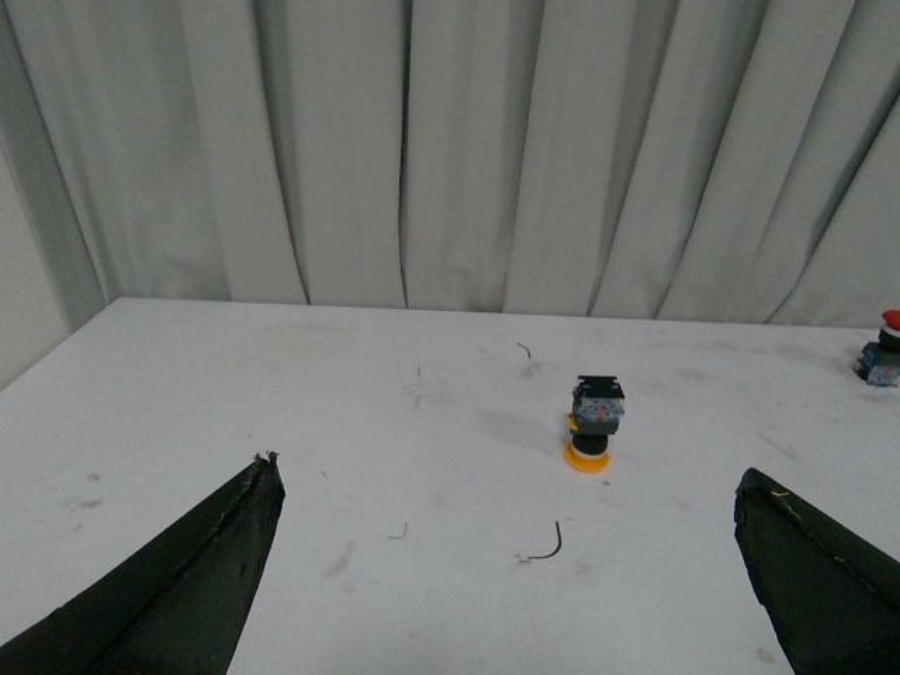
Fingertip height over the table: 262 mm
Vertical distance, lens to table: 332 mm
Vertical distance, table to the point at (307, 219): 122 mm
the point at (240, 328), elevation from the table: 0 mm
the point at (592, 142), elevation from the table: 221 mm
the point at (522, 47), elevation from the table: 304 mm
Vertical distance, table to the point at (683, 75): 286 mm
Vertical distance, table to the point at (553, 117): 243 mm
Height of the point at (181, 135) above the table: 208 mm
